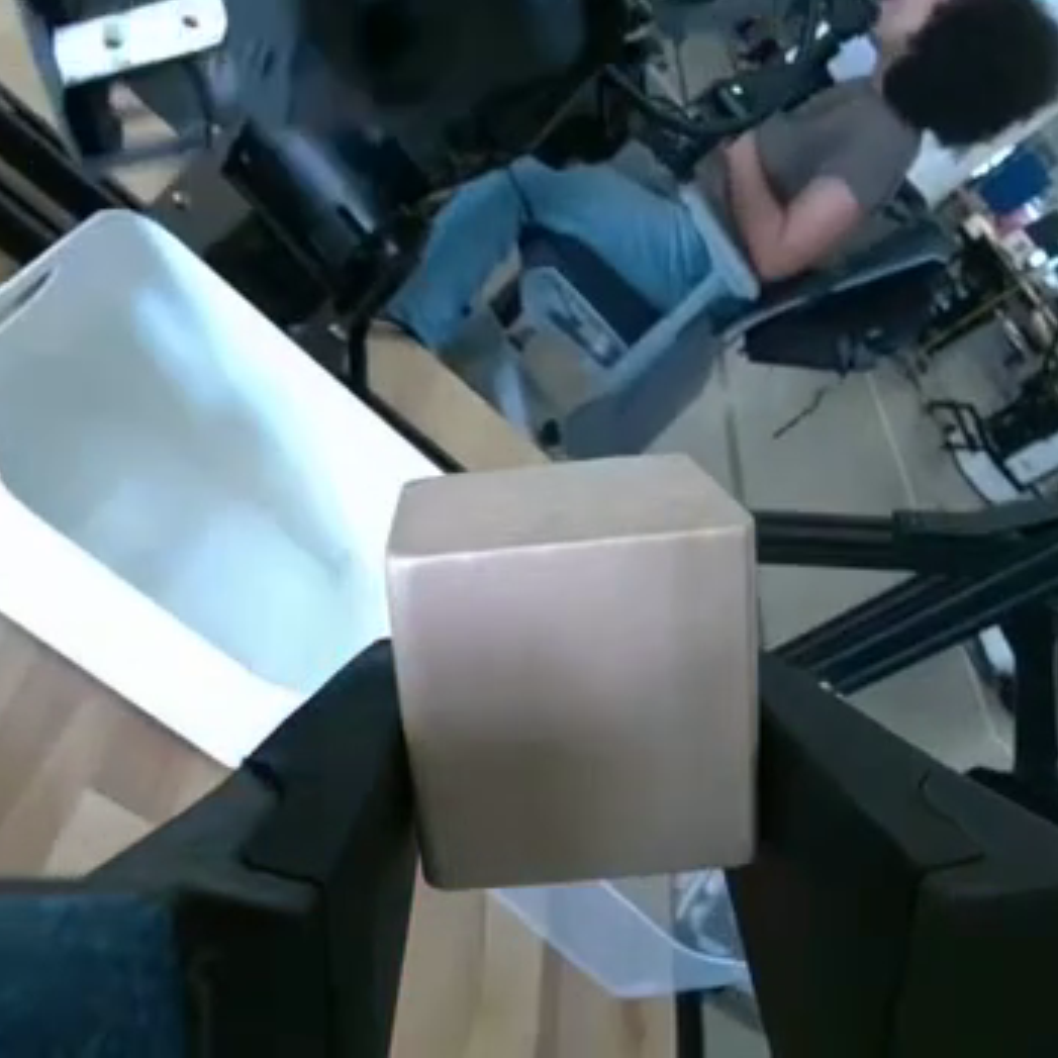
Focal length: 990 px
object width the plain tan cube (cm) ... 3
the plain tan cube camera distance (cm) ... 8
